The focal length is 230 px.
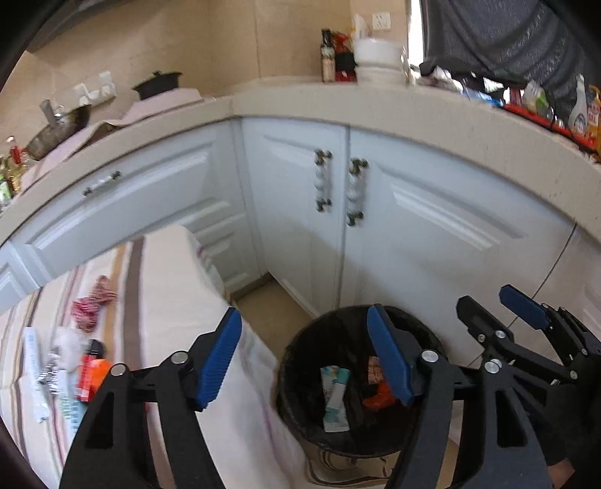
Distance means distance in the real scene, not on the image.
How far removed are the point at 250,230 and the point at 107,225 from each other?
49.1 centimetres

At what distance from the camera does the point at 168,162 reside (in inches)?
19.71

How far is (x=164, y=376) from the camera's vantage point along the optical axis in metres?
0.062

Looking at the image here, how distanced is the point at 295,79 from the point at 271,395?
0.878 m

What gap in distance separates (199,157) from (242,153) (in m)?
0.134

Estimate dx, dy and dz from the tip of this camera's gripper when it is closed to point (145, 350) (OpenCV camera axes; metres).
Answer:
(-0.150, 0.058, 0.035)

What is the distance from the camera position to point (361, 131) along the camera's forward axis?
29.7 centimetres

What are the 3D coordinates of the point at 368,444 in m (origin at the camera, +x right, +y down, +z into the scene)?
(0.110, 0.324, 0.279)

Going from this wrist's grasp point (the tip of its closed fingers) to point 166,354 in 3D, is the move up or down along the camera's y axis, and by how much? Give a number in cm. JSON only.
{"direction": "down", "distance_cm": 5.6}

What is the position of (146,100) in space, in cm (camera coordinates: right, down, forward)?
(-51.7, -50.0, 49.6)

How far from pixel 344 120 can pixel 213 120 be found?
407 millimetres

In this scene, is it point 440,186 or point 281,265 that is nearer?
point 440,186

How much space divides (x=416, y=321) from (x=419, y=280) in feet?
0.280

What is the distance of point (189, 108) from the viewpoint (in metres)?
0.444

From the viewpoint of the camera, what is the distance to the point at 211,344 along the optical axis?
0.285 feet

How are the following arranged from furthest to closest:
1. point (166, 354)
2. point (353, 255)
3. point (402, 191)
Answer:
point (353, 255)
point (402, 191)
point (166, 354)

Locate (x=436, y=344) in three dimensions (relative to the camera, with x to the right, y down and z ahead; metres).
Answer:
(0.226, 0.156, 0.322)

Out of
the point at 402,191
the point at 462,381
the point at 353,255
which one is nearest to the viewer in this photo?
the point at 462,381

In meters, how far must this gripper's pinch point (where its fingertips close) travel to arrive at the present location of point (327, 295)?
0.499

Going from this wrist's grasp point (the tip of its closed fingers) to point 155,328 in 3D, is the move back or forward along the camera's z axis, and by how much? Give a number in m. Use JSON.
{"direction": "forward", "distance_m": 0.055}

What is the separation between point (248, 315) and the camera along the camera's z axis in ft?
2.878

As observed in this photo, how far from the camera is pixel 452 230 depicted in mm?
254

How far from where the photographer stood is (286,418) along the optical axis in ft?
0.868

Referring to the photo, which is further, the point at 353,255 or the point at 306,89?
the point at 353,255

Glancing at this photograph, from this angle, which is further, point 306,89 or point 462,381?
point 306,89

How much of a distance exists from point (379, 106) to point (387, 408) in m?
0.474

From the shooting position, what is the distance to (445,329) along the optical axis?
0.322 metres
